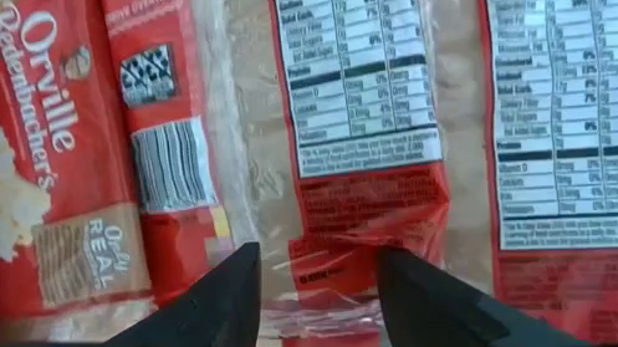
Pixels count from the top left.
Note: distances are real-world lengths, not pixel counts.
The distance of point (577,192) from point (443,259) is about 0.040 m.
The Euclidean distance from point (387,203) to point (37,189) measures 0.119 m.
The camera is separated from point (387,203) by 0.108 m.
